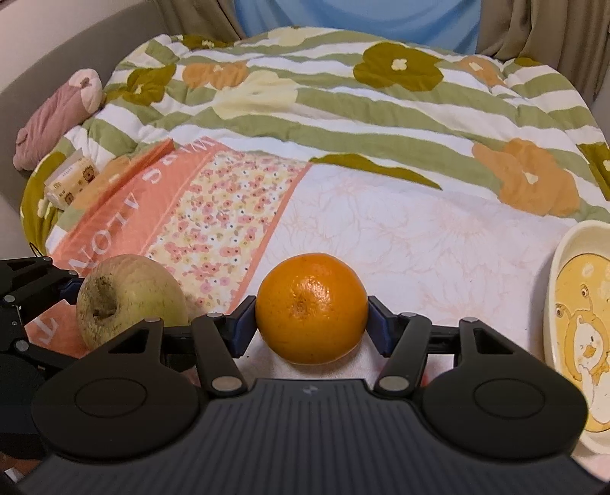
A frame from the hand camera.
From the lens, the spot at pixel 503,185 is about 45cm away.
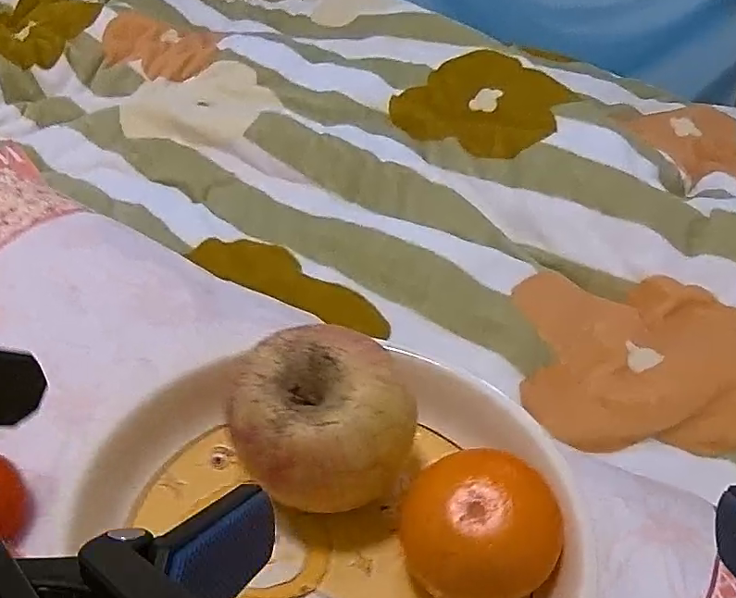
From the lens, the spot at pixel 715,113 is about 101cm away.
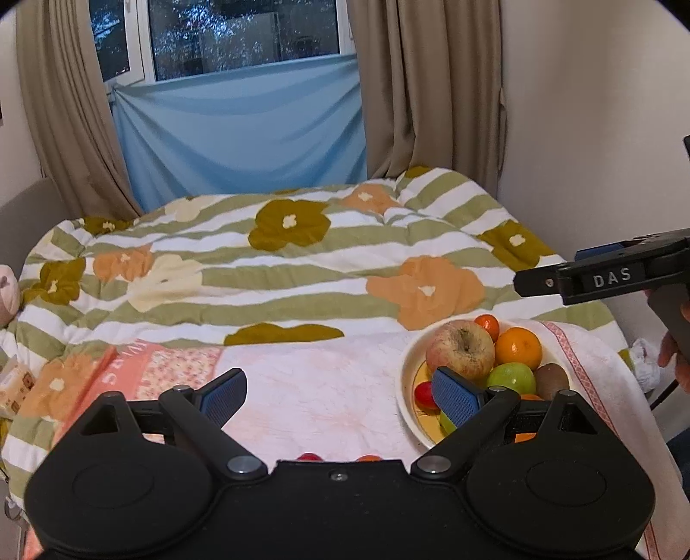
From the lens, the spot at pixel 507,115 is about 110cm away.
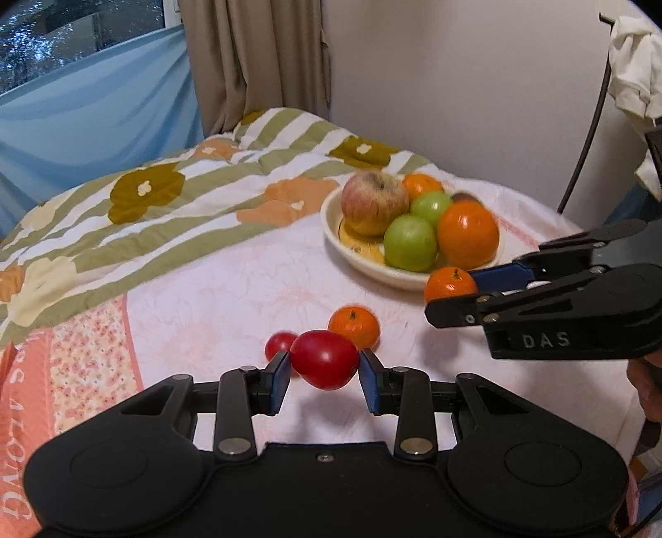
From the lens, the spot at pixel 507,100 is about 70cm away.
